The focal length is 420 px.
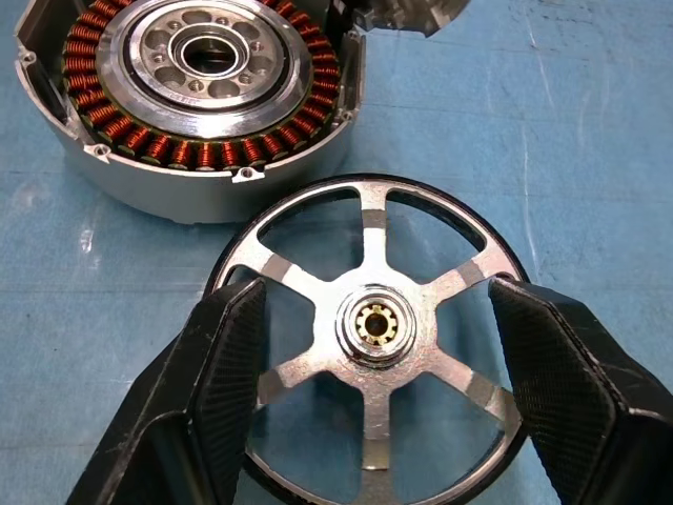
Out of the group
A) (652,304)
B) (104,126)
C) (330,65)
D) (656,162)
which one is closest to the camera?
(104,126)

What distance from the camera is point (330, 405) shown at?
116 millimetres

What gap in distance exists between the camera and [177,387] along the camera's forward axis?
61 mm

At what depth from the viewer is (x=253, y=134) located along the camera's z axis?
0.115 meters

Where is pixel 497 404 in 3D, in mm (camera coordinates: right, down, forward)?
(38, 34, 94)

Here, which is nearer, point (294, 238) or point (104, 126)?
point (104, 126)

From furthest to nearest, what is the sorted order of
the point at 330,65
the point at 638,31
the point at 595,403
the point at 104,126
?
1. the point at 638,31
2. the point at 330,65
3. the point at 104,126
4. the point at 595,403

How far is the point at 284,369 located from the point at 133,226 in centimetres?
6.8

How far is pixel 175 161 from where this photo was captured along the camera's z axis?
0.352 feet

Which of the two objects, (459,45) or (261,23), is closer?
(261,23)

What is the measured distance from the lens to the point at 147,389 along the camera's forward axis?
0.062 meters

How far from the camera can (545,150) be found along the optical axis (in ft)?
0.567

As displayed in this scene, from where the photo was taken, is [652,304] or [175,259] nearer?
[175,259]

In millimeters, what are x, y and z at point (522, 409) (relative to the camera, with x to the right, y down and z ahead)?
(40, 33, 87)

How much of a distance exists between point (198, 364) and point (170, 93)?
0.267ft

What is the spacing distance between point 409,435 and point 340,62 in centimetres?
11.5

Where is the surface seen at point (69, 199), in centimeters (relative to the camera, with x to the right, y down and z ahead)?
(-8.0, -1.7, 12.6)

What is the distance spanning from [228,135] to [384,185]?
0.145 ft

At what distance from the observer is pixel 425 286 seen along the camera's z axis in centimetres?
10.0

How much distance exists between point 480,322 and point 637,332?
0.205 feet

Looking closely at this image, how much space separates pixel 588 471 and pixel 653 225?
0.146 m

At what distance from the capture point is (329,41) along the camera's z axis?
0.442 feet

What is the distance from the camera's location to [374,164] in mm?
152
